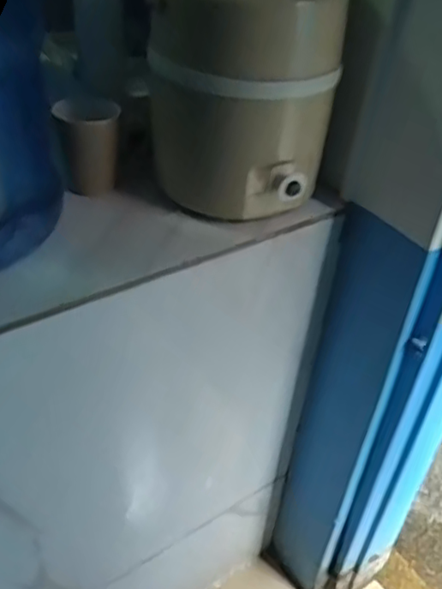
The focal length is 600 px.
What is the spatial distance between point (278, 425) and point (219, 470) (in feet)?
0.426

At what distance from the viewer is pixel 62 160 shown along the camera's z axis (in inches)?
28.32

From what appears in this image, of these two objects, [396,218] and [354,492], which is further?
[354,492]

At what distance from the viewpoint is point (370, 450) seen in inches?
39.40

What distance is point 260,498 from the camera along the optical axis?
1174 mm

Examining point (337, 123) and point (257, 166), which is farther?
point (337, 123)

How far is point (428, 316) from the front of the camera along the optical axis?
2.528 ft

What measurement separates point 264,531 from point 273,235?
0.763m

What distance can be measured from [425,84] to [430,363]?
393 millimetres

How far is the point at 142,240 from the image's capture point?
0.711m

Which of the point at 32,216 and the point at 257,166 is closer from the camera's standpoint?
the point at 32,216

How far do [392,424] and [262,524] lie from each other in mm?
407

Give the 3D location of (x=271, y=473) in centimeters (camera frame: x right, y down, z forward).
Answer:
(9.3, 32.7, 109.5)

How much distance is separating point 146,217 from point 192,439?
0.427 meters

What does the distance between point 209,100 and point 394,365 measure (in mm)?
460

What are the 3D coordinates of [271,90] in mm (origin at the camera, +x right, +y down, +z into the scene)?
(50, -205, 597)

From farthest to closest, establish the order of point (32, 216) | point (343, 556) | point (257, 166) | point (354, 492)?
point (343, 556)
point (354, 492)
point (257, 166)
point (32, 216)

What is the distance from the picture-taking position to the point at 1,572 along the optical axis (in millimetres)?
778

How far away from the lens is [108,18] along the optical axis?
2.407 ft

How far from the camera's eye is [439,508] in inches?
64.67

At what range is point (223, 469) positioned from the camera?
1.042 meters

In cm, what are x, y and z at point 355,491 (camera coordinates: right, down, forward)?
(23.7, 34.6, 105.0)

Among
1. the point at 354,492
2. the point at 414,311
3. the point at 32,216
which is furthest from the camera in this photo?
the point at 354,492
